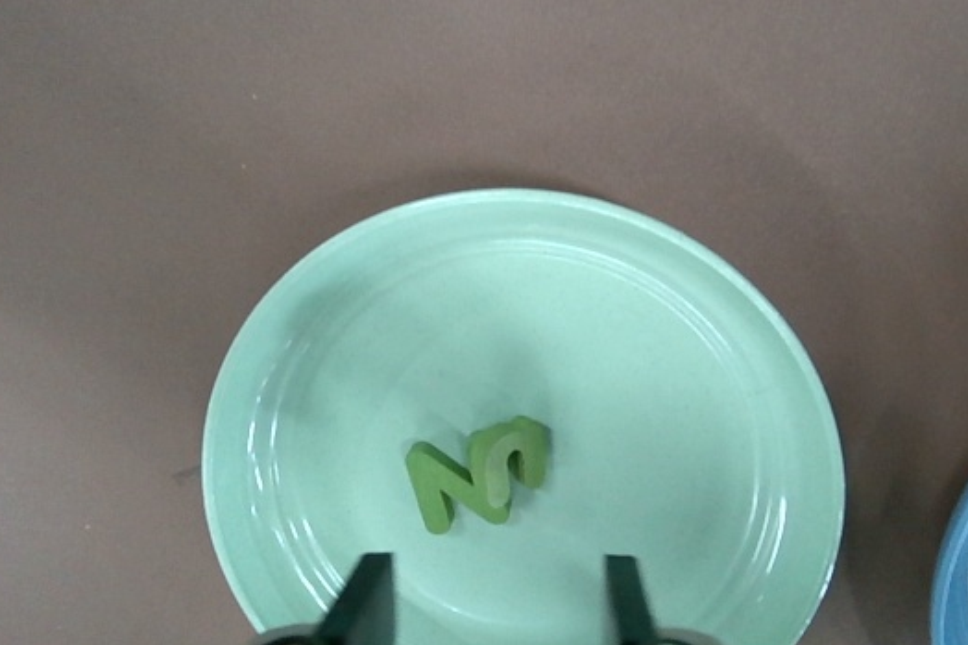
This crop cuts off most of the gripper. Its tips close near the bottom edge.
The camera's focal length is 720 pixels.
[request] Robot, is the pale green round plate seen at 459,313 under 5.2 centimeters from your finger tips?
[reply] no
